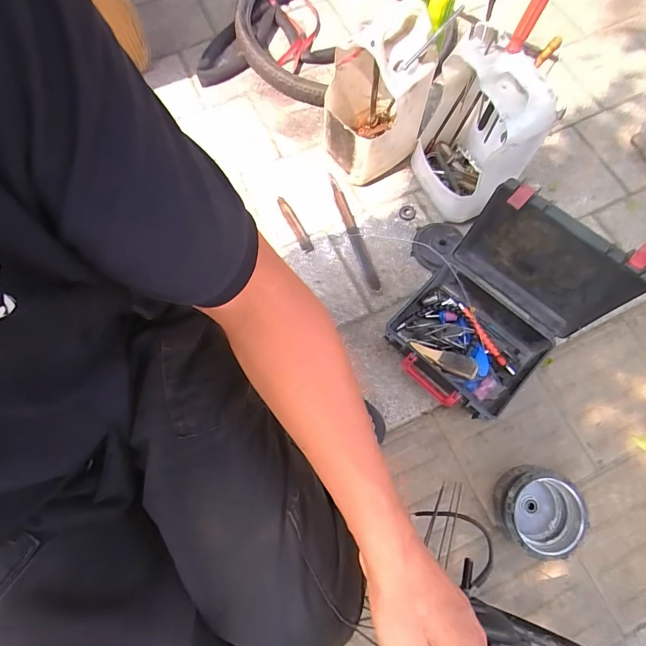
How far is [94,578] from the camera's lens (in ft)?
1.046

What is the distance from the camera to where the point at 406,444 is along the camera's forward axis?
2.565 ft

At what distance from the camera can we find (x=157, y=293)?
0.241 metres

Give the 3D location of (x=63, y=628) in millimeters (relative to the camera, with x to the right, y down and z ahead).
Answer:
(-208, 244, 300)

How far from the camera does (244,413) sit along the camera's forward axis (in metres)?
0.371

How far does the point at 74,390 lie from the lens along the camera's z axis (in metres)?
0.287

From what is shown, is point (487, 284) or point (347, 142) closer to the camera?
point (487, 284)

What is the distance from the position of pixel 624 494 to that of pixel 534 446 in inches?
7.18

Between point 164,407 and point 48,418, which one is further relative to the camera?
point 164,407

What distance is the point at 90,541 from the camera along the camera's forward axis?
0.339m

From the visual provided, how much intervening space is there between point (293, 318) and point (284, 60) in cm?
109.0

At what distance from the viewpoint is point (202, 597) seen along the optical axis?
322 mm

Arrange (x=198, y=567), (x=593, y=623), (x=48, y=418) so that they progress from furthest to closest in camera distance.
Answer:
1. (x=593, y=623)
2. (x=198, y=567)
3. (x=48, y=418)

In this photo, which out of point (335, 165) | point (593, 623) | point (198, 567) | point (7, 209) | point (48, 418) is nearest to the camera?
point (7, 209)

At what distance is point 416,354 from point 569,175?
66.4 centimetres

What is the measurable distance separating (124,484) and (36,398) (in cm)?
15.4

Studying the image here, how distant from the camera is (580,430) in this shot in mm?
785

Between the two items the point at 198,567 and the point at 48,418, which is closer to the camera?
the point at 48,418

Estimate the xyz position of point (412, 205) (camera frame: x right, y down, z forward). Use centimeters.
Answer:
(22.9, -30.2, 96.2)

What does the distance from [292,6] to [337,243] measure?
83.3cm

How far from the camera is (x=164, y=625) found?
30.9cm

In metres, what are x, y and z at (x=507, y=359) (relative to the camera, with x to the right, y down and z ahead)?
(0.400, 0.079, 0.815)

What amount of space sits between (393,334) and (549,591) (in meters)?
0.554
